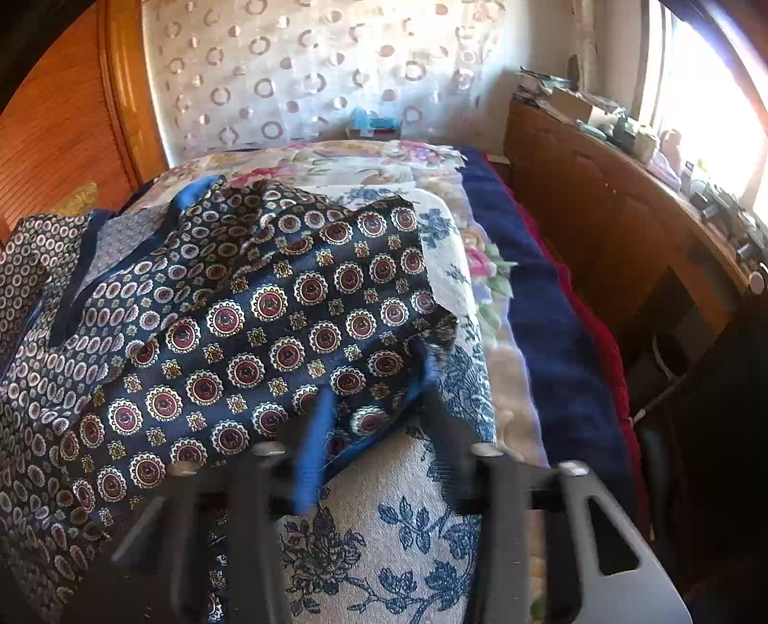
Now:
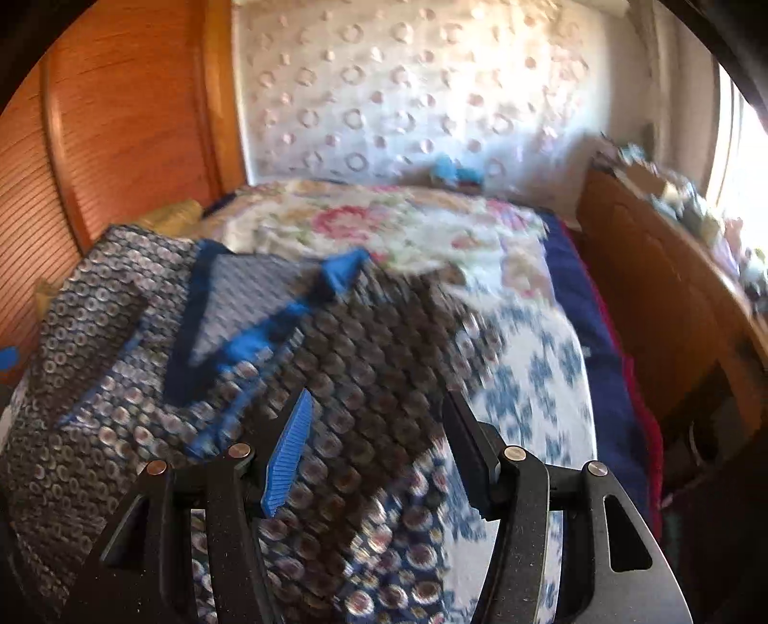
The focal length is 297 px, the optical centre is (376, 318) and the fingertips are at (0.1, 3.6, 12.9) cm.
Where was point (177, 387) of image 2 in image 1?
[61, 330]
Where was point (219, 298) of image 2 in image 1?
[100, 252]
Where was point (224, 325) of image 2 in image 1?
[99, 270]
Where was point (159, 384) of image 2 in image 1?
[48, 333]
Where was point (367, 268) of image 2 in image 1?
[213, 184]
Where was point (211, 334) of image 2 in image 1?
[89, 280]
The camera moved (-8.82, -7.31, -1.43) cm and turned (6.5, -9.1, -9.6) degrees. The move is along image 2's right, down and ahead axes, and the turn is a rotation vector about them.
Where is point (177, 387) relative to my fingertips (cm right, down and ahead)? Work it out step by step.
Match in image 1: (61, 330)
Lens distortion: too large to triangulate
Depth by eye ~ 20.3 cm
Right of the camera ~ -16.6 cm
Down from the camera ~ 5.8 cm
From the fingertips = (right, down, depth) - fingertips = (-16.6, 5.8, 20.3) - (0.1, 3.6, 12.9) = (-16.7, 2.2, 7.4) cm
Would the fingertips close on that exact spot? no
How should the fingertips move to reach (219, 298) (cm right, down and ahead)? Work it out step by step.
Match in image 1: (100, 252)
Lens distortion: too large to triangulate
Depth by eye ~ 28.6 cm
Right of the camera ~ -16.8 cm
Down from the camera ~ -2.1 cm
From the fingertips = (right, down, depth) - fingertips = (-16.8, -2.1, 28.6) - (0.1, 3.6, 12.9) = (-16.9, -5.7, 15.7) cm
Would the fingertips close on that exact spot? no
